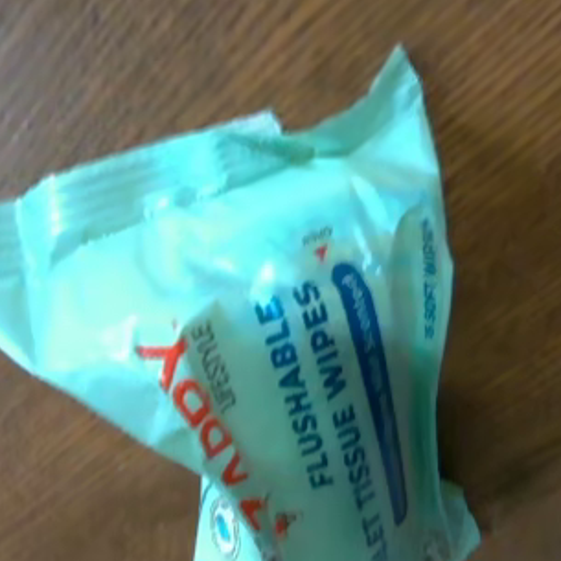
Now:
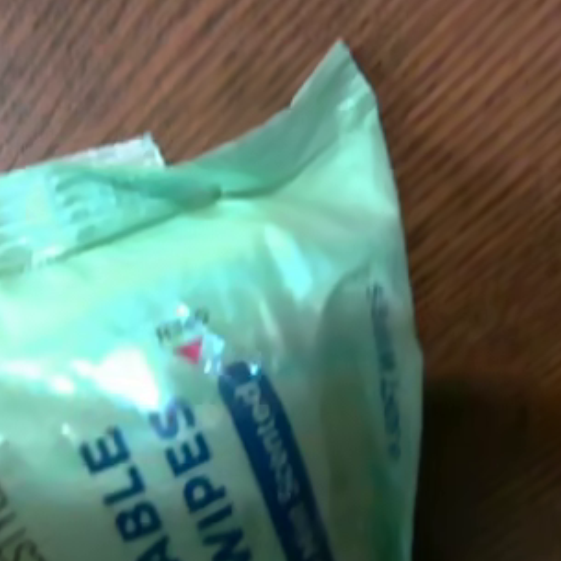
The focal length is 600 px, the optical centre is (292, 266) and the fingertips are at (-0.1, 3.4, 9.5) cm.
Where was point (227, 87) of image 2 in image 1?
[313, 74]
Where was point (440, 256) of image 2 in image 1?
[461, 204]
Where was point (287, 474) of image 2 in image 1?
[370, 335]
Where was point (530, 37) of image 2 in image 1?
[537, 47]
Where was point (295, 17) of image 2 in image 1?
[367, 25]
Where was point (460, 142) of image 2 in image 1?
[481, 121]
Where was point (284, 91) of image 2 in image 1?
[355, 78]
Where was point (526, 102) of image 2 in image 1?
[530, 94]
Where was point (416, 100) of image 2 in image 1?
[451, 89]
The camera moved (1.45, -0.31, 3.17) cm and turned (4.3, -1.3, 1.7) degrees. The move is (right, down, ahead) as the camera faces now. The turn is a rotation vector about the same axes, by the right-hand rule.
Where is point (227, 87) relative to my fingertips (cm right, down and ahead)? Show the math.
Same point in image 1: (313, 74)
Lens distortion: small
Without the rotation = (313, 74) rotated by (-4.3, 1.3, -1.7) degrees = (321, 122)
Disparity in x = 321 - 227 = 94 px
Pixels from centre = 321 - 292 = 29 px
Depth = (focal length × move right - pixels from centre × move ahead) / disparity = (600 × 1.45 - 29 × 3.17) / 94 = (870 - 91.93) / 94 = 778.07 / 94 = 8.3 cm
Right of the camera = (x - centre x) × depth / focal length = (227 - 292) × 8.3 / 600 = -0.9 cm
Down from the camera = (y - centre y) × depth / focal length = (87 - 266) × 8.3 / 600 = -2.5 cm
From the fingertips = (right, down, depth) - fingertips = (-0.9, -2.5, 8.3) - (-0.1, 3.4, 9.5) = (-0.8, -5.9, -1.2) cm
Between the fingers? no
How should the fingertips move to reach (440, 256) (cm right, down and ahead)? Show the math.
Same point in image 1: (461, 204)
Lens distortion: small
Without the rotation = (461, 204) rotated by (-4.3, 1.3, -1.7) degrees = (474, 244)
Disparity in x = 474 - 440 = 34 px
Pixels from centre = 474 - 292 = 182 px
Depth = (focal length × move right - pixels from centre × move ahead) / disparity = (600 × 1.45 - 182 × 3.17) / 34 = (870 - 576.94) / 34 = 293.06 / 34 = 8.6 cm
Right of the camera = (x - centre x) × depth / focal length = (440 - 292) × 8.6 / 600 = 2.1 cm
Down from the camera = (y - centre y) × depth / focal length = (256 - 266) × 8.6 / 600 = -0.1 cm
From the fingertips = (right, down, depth) - fingertips = (2.1, -0.1, 8.6) - (-0.1, 3.4, 9.5) = (2.2, -3.5, -0.9) cm
Between the fingers? no
